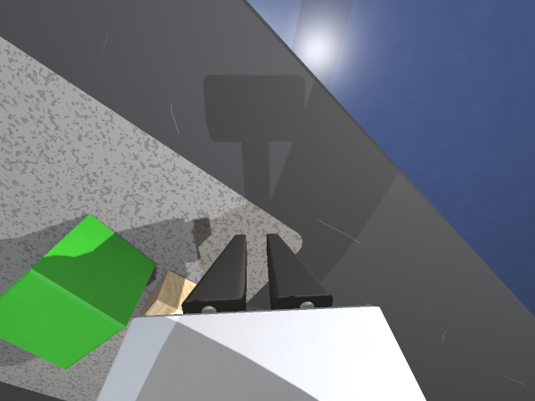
Laterally, the block at (168, 296) lies away from the gripper tips by 6.3 cm to the left.
Laterally, the cube at (75, 295) lies away from the gripper tips by 9.7 cm to the left.
Laterally, the spot at pixel (27, 110) lies away from the gripper tips by 12.9 cm to the left.
Laterally, the spot at pixel (508, 337) lies away from the gripper tips by 25.1 cm to the right.
Laterally, the spot at pixel (79, 127) lies away from the gripper tips by 10.2 cm to the left.
